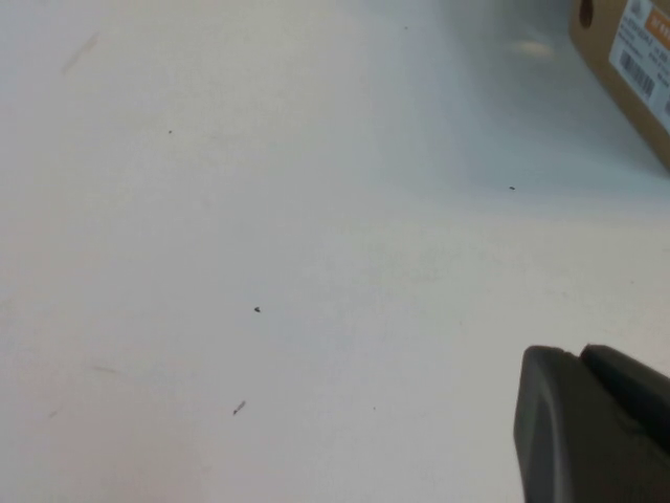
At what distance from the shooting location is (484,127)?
411mm

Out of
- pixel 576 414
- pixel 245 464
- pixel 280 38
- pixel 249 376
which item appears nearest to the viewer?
pixel 576 414

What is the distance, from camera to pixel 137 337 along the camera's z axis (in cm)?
26.7

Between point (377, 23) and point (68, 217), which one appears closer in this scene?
point (68, 217)

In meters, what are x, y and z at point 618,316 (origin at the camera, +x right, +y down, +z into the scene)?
(0.131, 0.024, 0.294)

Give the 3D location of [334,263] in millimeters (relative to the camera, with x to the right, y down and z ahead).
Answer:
(1, -1, 308)

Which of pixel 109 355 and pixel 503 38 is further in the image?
pixel 503 38

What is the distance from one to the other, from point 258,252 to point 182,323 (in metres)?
0.056

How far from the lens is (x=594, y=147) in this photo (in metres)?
0.401

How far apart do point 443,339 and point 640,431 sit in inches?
7.74

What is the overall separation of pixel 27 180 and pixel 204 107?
11.8cm

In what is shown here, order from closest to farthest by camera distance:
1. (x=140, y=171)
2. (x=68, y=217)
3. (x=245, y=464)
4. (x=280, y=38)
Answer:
(x=245, y=464), (x=68, y=217), (x=140, y=171), (x=280, y=38)

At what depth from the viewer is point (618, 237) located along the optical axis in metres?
0.336

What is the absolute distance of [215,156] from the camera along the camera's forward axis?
1.207 feet

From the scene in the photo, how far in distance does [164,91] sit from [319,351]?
0.236 m

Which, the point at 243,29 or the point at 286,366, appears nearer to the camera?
the point at 286,366

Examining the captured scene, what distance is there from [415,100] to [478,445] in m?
0.263

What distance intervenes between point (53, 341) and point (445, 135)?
257mm

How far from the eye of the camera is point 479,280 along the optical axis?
30.6 centimetres

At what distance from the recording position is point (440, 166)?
14.79 inches

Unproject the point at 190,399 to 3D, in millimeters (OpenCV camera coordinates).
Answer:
(-55, 52, 246)

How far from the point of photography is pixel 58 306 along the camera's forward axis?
0.909 feet

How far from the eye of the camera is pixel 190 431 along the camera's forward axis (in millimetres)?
236
